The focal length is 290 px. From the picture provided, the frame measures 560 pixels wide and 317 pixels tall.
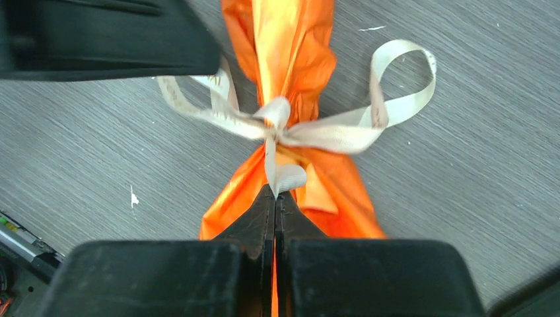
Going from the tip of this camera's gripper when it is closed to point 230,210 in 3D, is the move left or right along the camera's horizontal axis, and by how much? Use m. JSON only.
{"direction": "left", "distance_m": 0.039}

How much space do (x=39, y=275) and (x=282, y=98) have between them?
32.4 cm

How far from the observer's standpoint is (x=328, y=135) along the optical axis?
0.712 feet

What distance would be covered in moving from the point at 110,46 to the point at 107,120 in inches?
9.04

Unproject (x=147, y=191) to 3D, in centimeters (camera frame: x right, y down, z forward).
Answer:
(-14.0, 3.4, 29.6)

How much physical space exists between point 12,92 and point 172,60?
0.309 metres

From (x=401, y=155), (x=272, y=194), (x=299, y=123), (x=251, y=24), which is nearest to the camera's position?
(x=272, y=194)

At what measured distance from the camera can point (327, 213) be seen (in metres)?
0.210

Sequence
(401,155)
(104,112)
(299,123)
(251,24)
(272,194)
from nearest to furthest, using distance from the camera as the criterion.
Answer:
(272,194)
(299,123)
(251,24)
(401,155)
(104,112)

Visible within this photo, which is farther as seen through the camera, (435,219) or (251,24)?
(435,219)

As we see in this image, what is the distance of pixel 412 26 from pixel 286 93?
14.8 centimetres

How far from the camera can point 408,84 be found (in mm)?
269

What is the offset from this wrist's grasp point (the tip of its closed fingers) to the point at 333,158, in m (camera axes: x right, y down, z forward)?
(0.043, -0.018, 0.074)

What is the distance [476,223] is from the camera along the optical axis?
26.9 cm

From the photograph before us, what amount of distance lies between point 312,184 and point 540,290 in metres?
0.246

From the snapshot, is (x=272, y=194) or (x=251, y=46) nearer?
(x=272, y=194)

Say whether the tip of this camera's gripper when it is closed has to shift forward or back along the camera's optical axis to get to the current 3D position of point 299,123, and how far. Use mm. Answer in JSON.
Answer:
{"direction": "forward", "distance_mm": 81}

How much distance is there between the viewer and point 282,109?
21.0 centimetres

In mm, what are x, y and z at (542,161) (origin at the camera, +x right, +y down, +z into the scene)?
(242, 2, 262)

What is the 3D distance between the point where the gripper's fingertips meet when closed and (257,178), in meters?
0.088

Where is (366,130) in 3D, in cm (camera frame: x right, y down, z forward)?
(6.6, -2.3, 22.3)

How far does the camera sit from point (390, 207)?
10.86 inches

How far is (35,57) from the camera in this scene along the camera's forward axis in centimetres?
8.9

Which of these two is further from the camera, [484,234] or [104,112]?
[104,112]

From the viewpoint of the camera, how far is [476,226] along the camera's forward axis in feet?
0.885

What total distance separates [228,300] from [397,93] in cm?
27.6

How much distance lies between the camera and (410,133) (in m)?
0.271
